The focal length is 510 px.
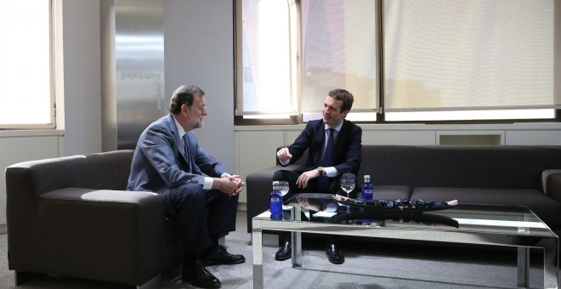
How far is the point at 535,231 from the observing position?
2.14 meters

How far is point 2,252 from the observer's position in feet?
11.2

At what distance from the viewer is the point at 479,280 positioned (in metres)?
2.82

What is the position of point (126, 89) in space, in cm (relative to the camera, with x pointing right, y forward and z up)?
(-134, 440, 48)

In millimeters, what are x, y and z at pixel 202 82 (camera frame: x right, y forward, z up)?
(-770, 5000, 610)

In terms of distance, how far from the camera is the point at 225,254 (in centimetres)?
319

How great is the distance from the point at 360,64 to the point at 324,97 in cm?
47

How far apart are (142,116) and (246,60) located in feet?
4.18

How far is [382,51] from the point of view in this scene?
4.74 metres

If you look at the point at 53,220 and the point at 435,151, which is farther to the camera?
the point at 435,151

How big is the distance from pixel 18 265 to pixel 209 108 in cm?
260

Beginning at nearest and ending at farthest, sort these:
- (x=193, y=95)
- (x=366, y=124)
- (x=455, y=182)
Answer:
(x=193, y=95)
(x=455, y=182)
(x=366, y=124)

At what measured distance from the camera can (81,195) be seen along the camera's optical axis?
2.64m

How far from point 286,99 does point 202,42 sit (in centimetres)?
100

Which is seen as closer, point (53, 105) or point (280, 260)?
point (280, 260)

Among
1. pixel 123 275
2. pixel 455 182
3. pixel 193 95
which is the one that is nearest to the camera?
pixel 123 275

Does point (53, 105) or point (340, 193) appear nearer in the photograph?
point (340, 193)

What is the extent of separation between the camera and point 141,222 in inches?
99.1

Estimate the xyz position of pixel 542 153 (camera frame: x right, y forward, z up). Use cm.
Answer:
(194, 373, -7)

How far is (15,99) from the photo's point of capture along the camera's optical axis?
4125 millimetres

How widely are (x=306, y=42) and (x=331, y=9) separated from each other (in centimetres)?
40

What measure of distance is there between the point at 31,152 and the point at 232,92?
1.94m

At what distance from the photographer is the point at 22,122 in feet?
13.7
